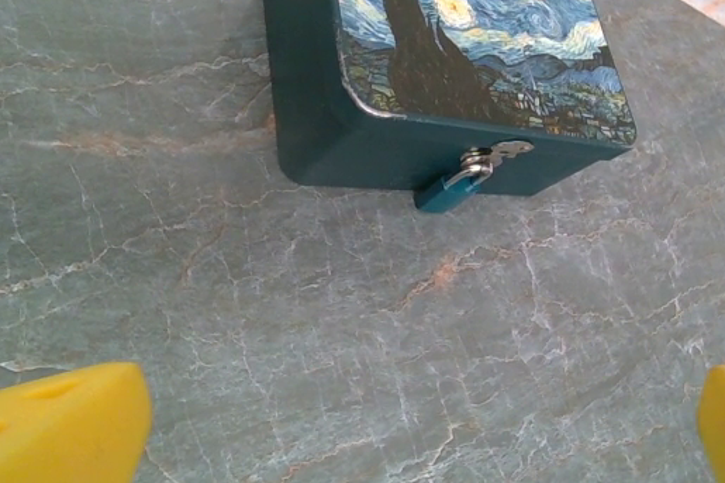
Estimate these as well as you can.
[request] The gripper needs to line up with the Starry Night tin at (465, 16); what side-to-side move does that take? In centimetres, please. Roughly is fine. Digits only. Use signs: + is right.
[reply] 2
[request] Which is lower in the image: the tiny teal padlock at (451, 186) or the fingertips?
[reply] the fingertips
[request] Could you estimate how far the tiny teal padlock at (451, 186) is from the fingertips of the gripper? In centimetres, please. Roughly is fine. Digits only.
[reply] 18
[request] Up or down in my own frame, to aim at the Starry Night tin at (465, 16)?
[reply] up
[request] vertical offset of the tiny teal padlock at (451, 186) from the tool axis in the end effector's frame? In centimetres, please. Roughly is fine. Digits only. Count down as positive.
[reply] 5
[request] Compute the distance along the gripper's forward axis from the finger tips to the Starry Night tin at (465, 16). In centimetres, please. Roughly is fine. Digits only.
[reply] 19
